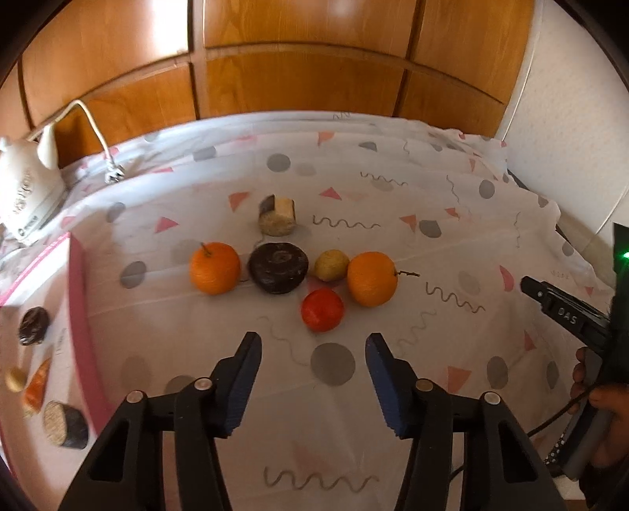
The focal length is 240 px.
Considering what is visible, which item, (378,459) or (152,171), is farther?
(152,171)

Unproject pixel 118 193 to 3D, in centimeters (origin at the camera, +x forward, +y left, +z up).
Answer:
(21.7, 24.3, 9.9)

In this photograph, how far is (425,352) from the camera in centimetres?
16.0

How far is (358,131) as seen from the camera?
0.35 metres

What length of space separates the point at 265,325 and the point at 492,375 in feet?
0.62

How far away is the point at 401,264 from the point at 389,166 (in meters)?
0.17

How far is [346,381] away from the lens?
145 millimetres

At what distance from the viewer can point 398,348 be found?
162 millimetres

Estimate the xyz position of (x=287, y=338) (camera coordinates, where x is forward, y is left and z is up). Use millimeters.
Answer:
(159, 17, -44)

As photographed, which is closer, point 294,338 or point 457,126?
point 294,338

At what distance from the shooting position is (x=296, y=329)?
6.46 inches

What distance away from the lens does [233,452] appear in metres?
0.11

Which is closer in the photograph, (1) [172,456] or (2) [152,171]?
(1) [172,456]

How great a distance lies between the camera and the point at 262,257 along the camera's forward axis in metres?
0.17

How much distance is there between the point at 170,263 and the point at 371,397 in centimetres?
19.0

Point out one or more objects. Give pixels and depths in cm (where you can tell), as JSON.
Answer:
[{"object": "tray", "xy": [81, 315]}, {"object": "tomato", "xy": [322, 309], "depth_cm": 15.3}, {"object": "tablecloth", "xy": [452, 189], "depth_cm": 29.1}, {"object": "round dark fruit", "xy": [277, 267], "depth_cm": 17.0}, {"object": "small fruit", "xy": [331, 265], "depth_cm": 17.8}, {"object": "kettle", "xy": [24, 197]}]

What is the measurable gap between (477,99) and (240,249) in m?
0.65

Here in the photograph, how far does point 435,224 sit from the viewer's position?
25.1 cm
